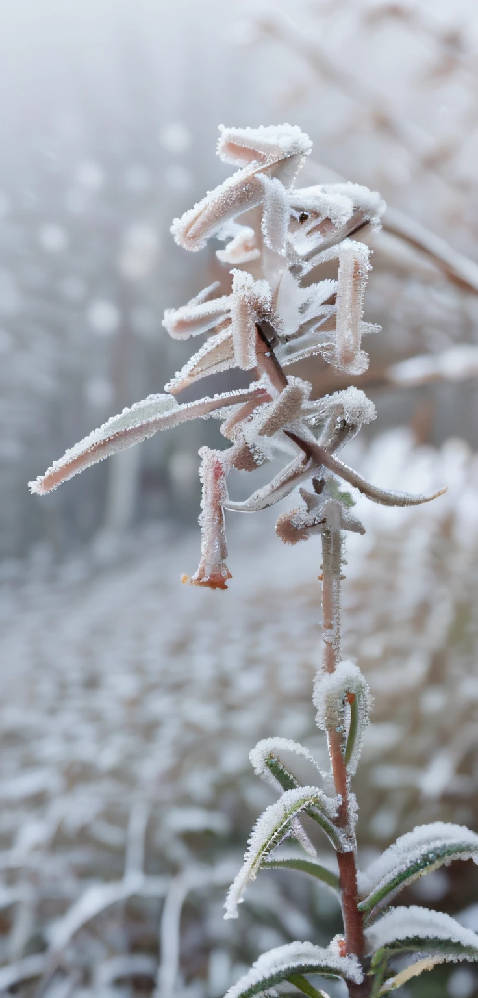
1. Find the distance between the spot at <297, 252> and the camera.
Approx. 15.4 cm
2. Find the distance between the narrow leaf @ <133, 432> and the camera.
Approx. 15.2 cm
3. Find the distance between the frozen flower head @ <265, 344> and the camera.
Approx. 15.1 cm
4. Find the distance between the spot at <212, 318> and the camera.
Approx. 16.0 cm
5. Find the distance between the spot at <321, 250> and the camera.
Approx. 15.7 cm
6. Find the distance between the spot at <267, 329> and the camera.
Approx. 15.0 cm
